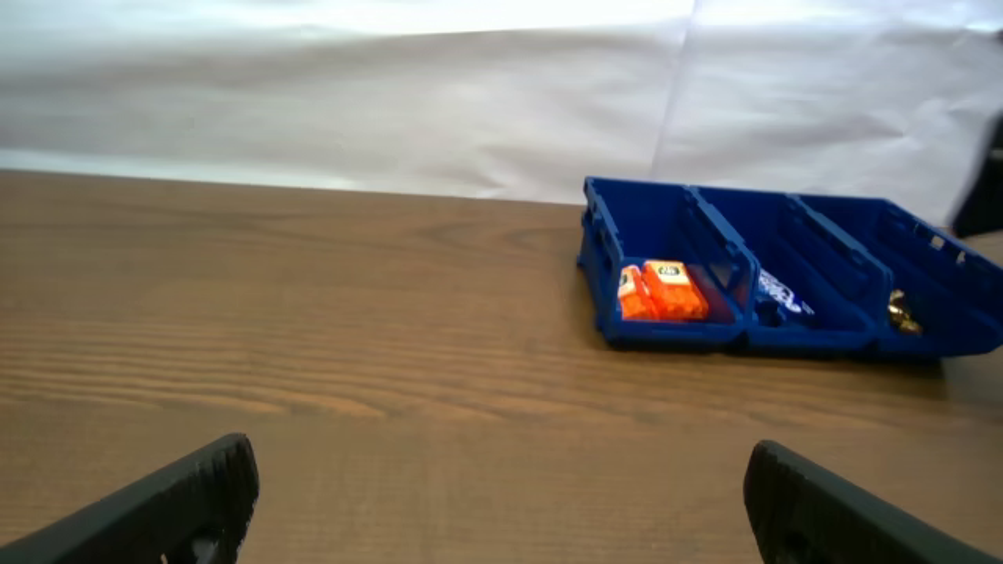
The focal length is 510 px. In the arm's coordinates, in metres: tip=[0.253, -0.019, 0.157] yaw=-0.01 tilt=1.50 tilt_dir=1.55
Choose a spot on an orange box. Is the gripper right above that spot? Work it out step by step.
Orange box: at (680, 304)
Going straight down, the gripper lands: below the picture
Error right in the picture ≈ 0.139 m
Error up in the picture ≈ 0.266 m
Picture right, in the arm's axes = (cos(yaw), sin(yaw)) = (cos(-0.01), sin(-0.01)) = (1.000, -0.010)
Picture up, in the arm's axes = (-sin(yaw), cos(yaw)) = (0.010, 1.000)
Move = error right × picture right + error up × picture up = 0.139 × (1.000, -0.010) + 0.266 × (0.010, 1.000) = (0.142, 0.265) m
Target = tip + move = (0.253, -0.019) + (0.142, 0.265) = (0.395, 0.246) m
Length of the move = √(0.142² + 0.265²) = 0.301 m
Lined up (within 0.02 m)? 0.301 ≥ 0.02, so no
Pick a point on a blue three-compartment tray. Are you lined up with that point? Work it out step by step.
Blue three-compartment tray: at (843, 248)
Going straight down, the gripper lands: below the picture
Error right in the picture ≈ 0.266 m
Error up in the picture ≈ 0.305 m
Picture right, in the arm's axes = (cos(yaw), sin(yaw)) = (cos(-0.01), sin(-0.01)) = (1.000, -0.010)
Picture up, in the arm's axes = (-sin(yaw), cos(yaw)) = (0.010, 1.000)
Move = error right × picture right + error up × picture up = 0.266 × (1.000, -0.010) + 0.305 × (0.010, 1.000) = (0.269, 0.302) m
Target = tip + move = (0.253, -0.019) + (0.269, 0.302) = (0.522, 0.283) m
Length of the move = √(0.269² + 0.302²) = 0.404 m
Lined up (within 0.02 m)? 0.404 ≥ 0.02, so no
